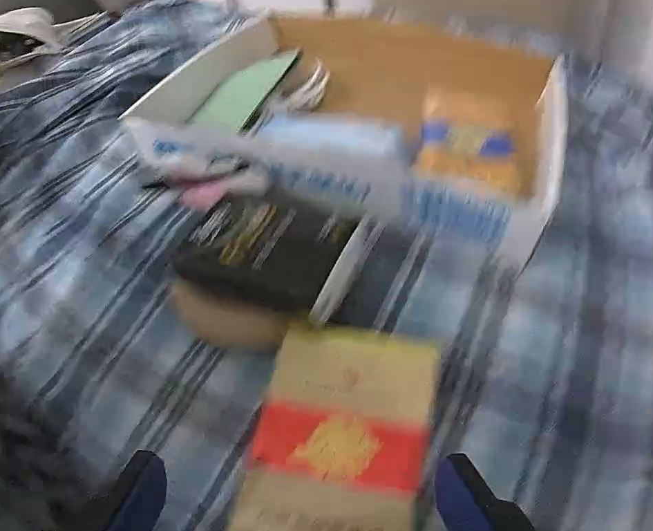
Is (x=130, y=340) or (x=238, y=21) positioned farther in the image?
(x=238, y=21)

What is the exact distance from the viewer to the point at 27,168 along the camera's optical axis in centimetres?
28.7

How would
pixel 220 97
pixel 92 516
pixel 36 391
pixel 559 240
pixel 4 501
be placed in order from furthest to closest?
pixel 220 97 → pixel 559 240 → pixel 36 391 → pixel 4 501 → pixel 92 516

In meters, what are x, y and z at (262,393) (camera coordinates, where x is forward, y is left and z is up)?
(0.163, 0.025, -0.051)

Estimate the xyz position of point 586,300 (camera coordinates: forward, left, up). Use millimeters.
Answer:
(180, -127, -11)

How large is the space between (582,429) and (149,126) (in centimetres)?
26.6

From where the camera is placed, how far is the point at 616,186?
8.90 inches

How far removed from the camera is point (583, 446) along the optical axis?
137 mm

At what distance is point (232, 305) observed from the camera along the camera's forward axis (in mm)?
164

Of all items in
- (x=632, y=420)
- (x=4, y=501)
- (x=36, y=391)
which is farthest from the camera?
(x=36, y=391)

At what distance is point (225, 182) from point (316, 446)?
0.136 m

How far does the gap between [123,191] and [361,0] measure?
1.365 metres

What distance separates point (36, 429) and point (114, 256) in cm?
10.2

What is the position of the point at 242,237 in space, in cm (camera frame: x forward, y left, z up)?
(16.0, 3.1, 1.1)

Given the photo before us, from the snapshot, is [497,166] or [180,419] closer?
[180,419]

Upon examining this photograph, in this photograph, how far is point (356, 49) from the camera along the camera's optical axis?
324 millimetres

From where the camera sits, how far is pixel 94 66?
0.372m

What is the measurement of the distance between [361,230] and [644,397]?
0.486 ft

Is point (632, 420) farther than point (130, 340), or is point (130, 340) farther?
point (130, 340)

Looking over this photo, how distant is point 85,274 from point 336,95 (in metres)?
0.209

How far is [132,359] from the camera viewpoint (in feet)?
0.576

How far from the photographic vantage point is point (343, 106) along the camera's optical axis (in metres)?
0.286

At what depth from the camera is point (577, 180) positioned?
9.18 inches
